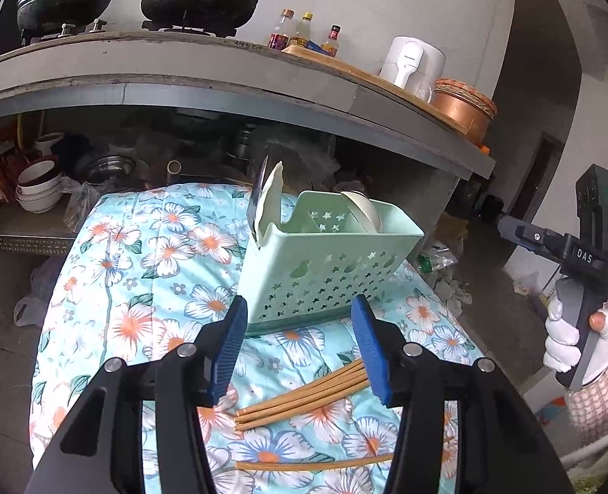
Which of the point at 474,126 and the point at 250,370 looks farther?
the point at 474,126

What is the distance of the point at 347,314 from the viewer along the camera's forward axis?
1.079 feet

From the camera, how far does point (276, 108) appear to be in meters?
0.387

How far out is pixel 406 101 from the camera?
0.415 meters

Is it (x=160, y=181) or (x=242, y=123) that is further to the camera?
(x=242, y=123)

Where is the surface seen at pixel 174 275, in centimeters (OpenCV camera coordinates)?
(-14.7, 3.4, 26.7)

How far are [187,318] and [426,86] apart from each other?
0.841m

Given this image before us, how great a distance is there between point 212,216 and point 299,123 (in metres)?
0.229

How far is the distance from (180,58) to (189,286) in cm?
30.2

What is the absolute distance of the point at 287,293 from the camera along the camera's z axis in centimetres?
23.6

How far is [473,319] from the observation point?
1292 mm

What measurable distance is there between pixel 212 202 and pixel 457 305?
141.9cm

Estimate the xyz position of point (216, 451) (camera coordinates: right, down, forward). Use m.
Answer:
(-0.068, 0.162, 0.147)

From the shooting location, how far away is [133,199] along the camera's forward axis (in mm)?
359

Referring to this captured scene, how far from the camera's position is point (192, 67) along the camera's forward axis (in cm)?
26.7

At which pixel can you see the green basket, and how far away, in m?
(324, 261), 0.223 m

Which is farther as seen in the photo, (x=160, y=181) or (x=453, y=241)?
(x=453, y=241)

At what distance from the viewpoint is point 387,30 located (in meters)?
0.757
